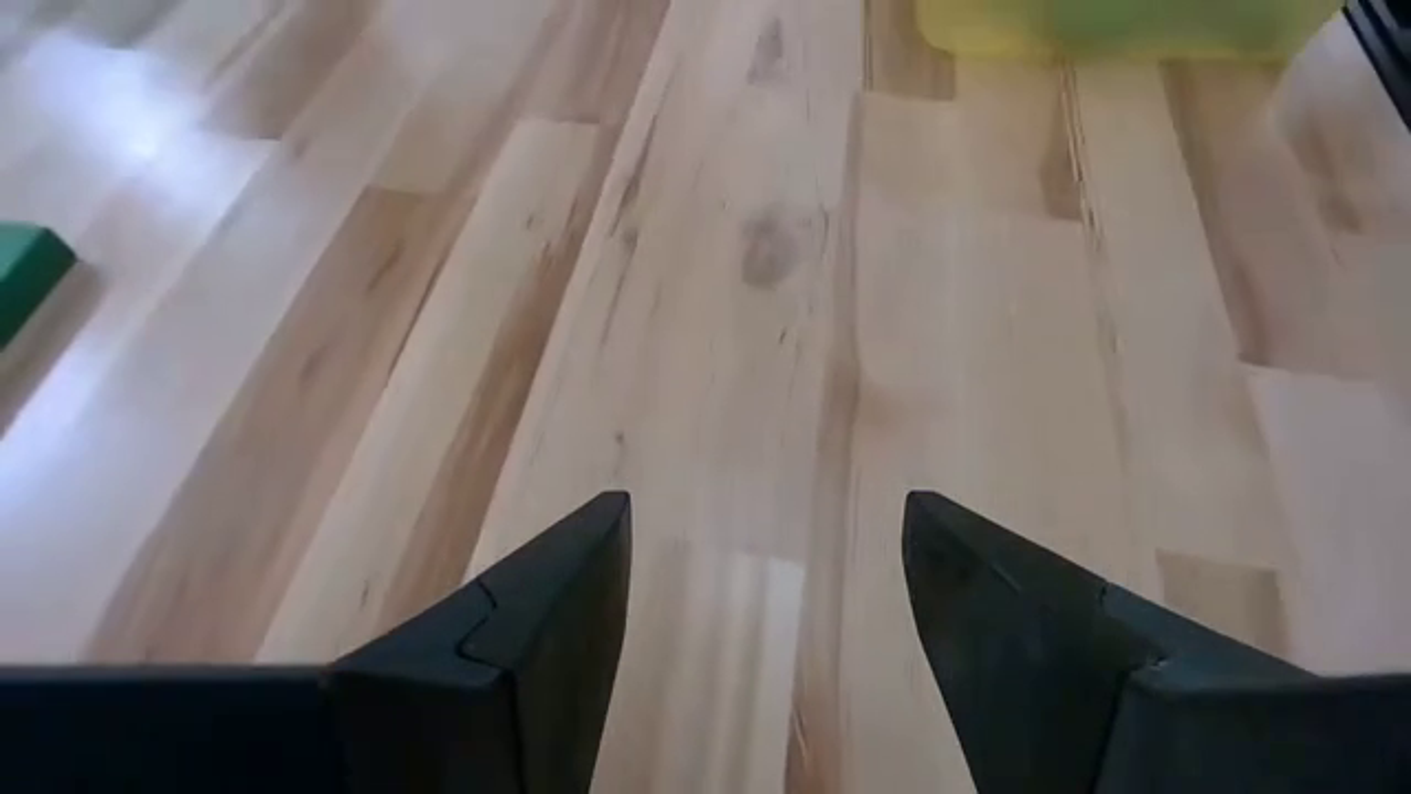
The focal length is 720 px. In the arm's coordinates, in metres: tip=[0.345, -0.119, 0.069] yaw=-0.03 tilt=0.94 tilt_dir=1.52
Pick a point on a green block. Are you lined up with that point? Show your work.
Green block: pixel (36, 256)
Where the gripper would land, going straight down: (745, 663)
Gap right in the image ≈ -0.227 m
Gap up in the image ≈ 0.121 m
Image right, in the arm's axes = (cos(yaw), sin(yaw)) = (cos(-0.03), sin(-0.03)) = (1.000, -0.030)
Image up, in the arm's axes = (-sin(yaw), cos(yaw)) = (0.030, 1.000)
Move = gap right × image right + gap up × image up = -0.227 × (1.000, -0.030) + 0.121 × (0.030, 1.000) = (-0.223, 0.128) m
New position = tip + move = (0.345, -0.119) + (-0.223, 0.128) = (0.122, 0.009) m
Distance to move = √((-0.223)² + 0.128²) = 0.257 m
Lined up (within 0.02 m)? 0.257 ≥ 0.02, so no
